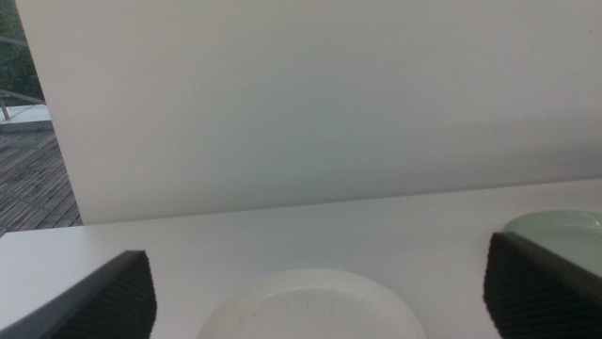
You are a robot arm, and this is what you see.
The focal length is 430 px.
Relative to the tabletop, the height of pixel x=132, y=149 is 9 centimeters.
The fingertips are 21 centimeters off the tabletop.
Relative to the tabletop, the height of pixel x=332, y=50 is 21 centimeters.
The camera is 28 centimeters above the tabletop.
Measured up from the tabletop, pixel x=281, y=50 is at 21 centimeters.
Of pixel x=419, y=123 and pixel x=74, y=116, pixel x=74, y=116 is higher.
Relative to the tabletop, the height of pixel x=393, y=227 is 0 centimeters.
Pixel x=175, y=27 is 25 centimeters above the tabletop.
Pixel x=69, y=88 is 18 centimeters above the tabletop.
